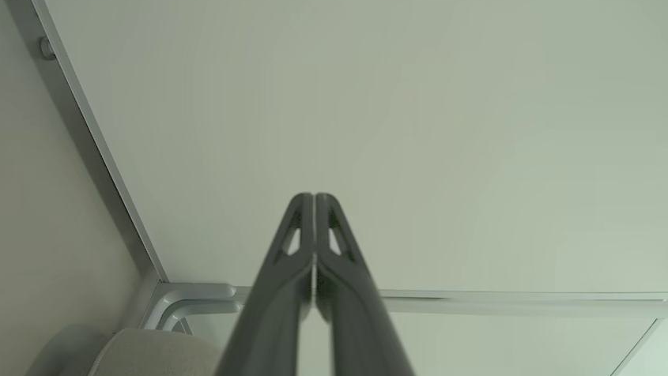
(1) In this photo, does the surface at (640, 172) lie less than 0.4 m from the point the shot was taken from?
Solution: no
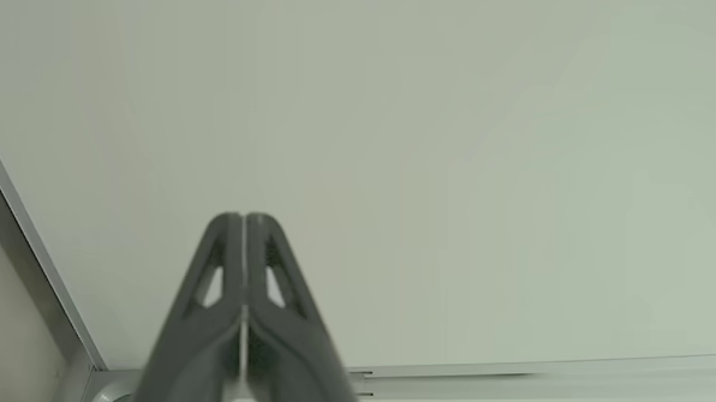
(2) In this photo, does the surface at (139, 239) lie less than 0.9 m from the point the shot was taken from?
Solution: yes
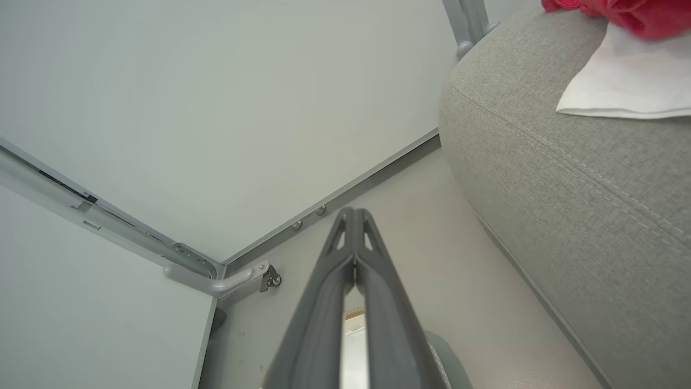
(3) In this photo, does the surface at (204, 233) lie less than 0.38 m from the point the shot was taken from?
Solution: no
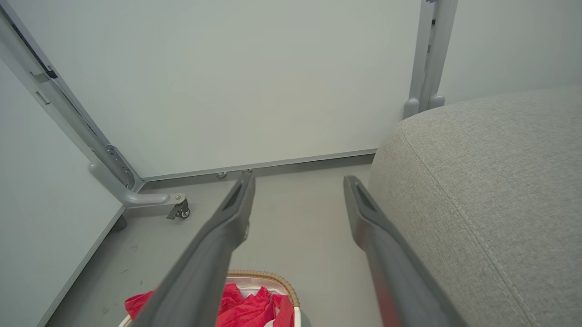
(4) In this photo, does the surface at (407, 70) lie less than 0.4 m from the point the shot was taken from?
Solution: no
